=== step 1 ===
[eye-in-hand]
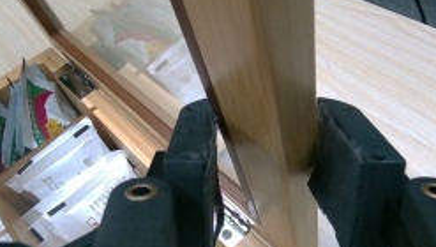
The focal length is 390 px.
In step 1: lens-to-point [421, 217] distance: 6.2 centimetres
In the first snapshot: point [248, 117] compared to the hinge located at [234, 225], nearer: point [248, 117]
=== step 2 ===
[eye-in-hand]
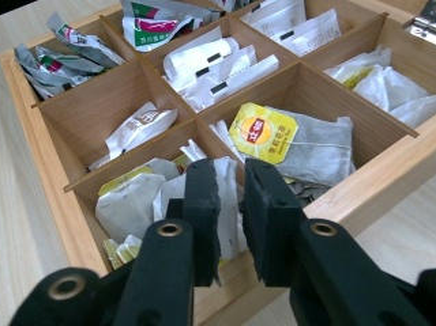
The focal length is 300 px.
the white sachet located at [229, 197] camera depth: 9.4 centimetres
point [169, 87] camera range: 16.3 centimetres
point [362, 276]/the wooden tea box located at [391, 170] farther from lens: the wooden tea box located at [391, 170]
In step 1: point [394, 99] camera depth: 29.6 centimetres
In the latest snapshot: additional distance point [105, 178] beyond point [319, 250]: 7.6 centimetres
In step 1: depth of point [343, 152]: 8.0 centimetres
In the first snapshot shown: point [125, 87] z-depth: 22.3 centimetres
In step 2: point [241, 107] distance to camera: 16.1 centimetres
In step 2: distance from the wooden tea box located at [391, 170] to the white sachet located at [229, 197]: 7.3 centimetres
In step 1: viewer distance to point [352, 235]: 7.8 centimetres
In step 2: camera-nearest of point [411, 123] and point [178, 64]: point [411, 123]
